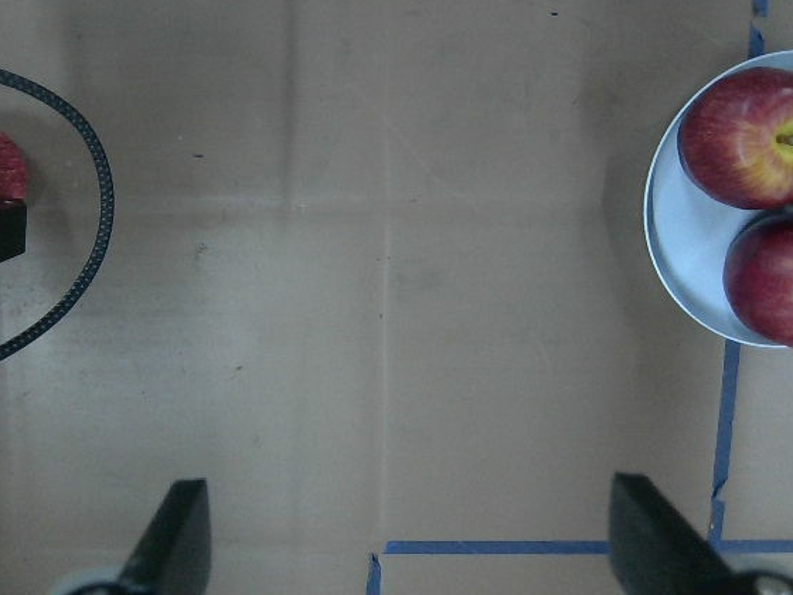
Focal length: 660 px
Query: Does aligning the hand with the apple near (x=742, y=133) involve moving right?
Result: yes
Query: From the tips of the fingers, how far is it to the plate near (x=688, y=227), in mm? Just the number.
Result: 330
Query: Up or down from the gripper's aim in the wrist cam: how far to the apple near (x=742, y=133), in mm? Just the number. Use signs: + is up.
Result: +103
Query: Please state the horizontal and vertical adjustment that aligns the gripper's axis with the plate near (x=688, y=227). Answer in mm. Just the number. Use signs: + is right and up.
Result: [+195, +50]
